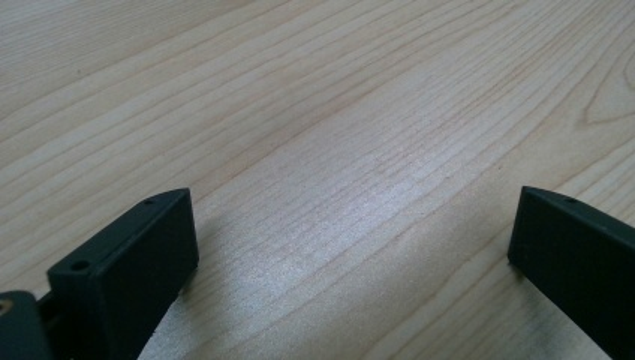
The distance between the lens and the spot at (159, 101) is 163 mm.
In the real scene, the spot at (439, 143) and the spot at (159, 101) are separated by 138 mm, point to point.
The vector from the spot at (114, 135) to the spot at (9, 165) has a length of 46 mm.
